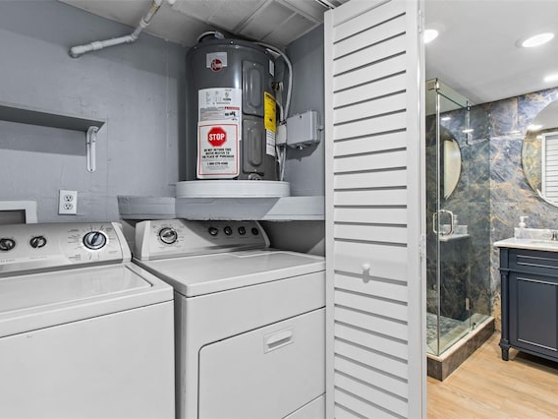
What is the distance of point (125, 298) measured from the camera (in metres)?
0.89

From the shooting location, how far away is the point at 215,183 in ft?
4.71

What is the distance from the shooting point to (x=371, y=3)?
4.13 feet

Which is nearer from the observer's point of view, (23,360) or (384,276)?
(23,360)

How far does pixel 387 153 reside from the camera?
123 cm

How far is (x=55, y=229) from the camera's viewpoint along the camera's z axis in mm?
1268

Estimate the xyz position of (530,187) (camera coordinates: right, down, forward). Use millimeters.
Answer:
(2292, -202, 2897)

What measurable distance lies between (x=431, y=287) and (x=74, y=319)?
2.31 m

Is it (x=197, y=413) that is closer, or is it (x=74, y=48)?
(x=197, y=413)

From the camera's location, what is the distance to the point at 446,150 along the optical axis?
2.47 meters

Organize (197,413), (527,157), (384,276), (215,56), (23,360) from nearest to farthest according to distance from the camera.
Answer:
(23,360) < (197,413) < (384,276) < (215,56) < (527,157)

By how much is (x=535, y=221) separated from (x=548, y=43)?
157 cm

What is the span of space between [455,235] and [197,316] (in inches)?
95.6

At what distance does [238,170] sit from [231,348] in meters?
0.80

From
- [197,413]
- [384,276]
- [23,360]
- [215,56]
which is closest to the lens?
[23,360]

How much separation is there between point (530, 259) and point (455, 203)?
662 mm

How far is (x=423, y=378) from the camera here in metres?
1.19

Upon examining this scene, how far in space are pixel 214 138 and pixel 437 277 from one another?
193cm

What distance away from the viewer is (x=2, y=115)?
127 centimetres

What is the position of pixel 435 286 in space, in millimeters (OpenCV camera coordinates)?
(1166, 575, 2356)

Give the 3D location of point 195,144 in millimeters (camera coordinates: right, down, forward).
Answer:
(-430, -333, 1582)

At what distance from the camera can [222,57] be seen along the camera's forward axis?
1514 millimetres
